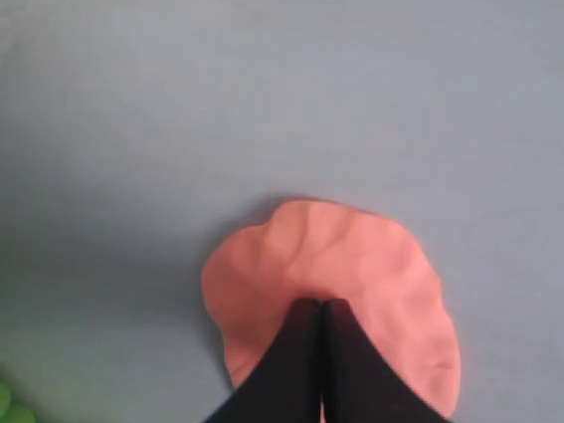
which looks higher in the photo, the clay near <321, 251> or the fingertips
The clay near <321, 251> is higher in the photo.
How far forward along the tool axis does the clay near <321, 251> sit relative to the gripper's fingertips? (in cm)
That'd be 1.3 cm.
